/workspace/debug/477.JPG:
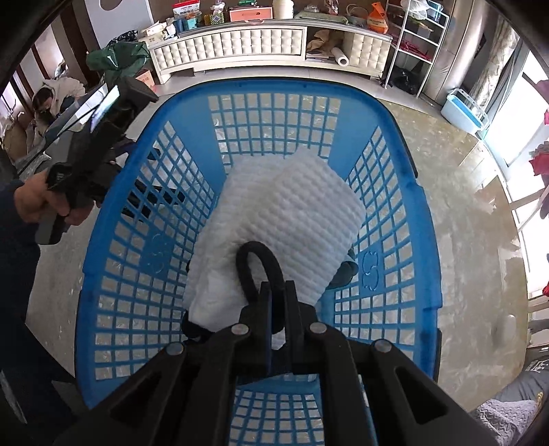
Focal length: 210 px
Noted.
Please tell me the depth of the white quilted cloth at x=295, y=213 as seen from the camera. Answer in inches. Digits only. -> 4.9
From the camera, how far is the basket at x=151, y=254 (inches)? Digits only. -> 5.2
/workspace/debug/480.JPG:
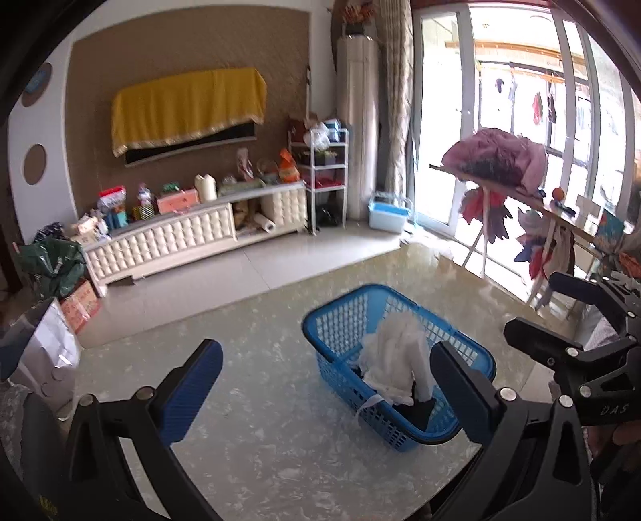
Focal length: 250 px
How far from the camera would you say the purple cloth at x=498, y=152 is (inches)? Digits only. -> 25.0
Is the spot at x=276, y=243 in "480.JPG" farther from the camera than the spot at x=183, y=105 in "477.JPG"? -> Yes
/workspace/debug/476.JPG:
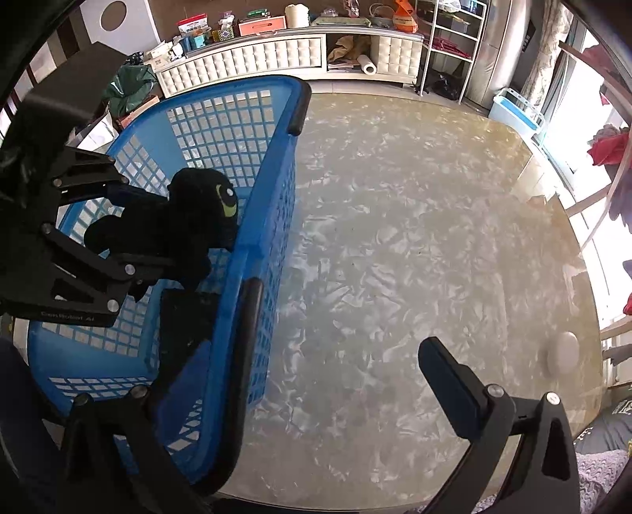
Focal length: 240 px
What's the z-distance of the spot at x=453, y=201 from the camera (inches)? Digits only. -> 9.8
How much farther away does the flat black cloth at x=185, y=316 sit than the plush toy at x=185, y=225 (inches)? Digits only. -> 1.7
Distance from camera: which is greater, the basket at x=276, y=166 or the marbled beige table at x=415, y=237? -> marbled beige table
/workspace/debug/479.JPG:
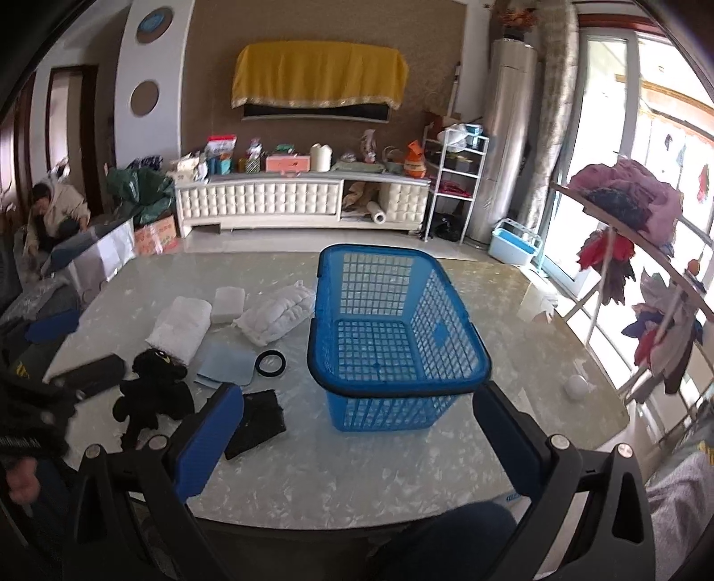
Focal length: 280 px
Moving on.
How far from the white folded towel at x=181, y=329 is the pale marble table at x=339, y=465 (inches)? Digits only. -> 12.1
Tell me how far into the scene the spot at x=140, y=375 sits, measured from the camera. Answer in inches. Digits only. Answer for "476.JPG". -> 6.4
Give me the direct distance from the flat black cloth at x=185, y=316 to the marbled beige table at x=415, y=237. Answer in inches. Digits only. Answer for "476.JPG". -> 9.2
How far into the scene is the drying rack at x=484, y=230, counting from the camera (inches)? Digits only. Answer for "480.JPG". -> 35.4
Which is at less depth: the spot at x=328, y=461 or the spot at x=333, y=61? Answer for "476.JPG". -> spot at x=328, y=461
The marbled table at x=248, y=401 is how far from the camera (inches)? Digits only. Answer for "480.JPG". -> 14.4
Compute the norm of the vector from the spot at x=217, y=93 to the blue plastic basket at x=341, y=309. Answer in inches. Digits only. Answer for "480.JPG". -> 70.6
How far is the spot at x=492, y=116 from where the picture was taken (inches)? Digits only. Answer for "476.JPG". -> 40.2
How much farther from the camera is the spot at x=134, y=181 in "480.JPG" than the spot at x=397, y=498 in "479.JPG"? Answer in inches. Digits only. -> 41.5
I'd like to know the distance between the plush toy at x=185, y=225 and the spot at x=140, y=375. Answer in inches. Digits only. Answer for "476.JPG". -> 5.8
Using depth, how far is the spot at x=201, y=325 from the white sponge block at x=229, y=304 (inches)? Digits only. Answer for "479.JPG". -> 2.8
